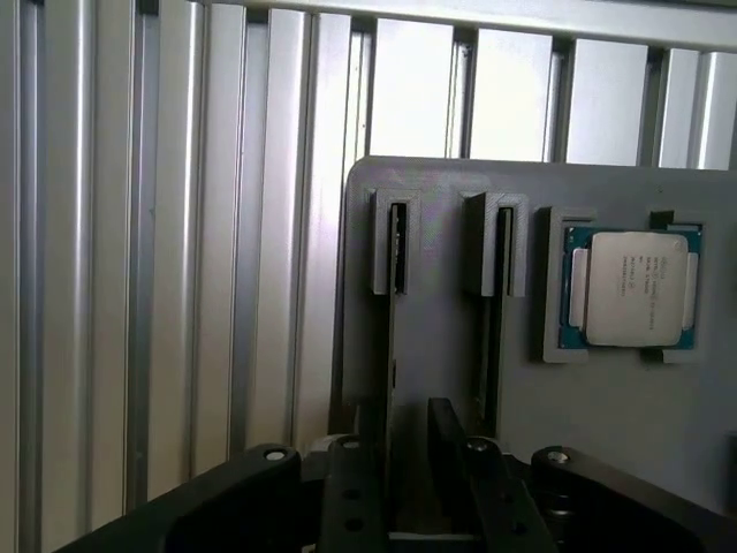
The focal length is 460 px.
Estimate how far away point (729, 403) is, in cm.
18.6
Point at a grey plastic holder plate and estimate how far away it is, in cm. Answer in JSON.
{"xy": [653, 417], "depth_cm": 18.4}
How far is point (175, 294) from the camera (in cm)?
17.7
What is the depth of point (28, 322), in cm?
17.4
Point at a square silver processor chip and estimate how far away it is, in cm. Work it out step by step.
Pixel: (636, 302)
Endpoints: (632, 346), (640, 232)
Size in pixels = √((640 − 632)² + (346 − 232)²) = 114 px
True size ≈ 4.2 cm
Depth = focal length × true size / size in pixels = 460 × 4.2 / 114 = 16.9 cm
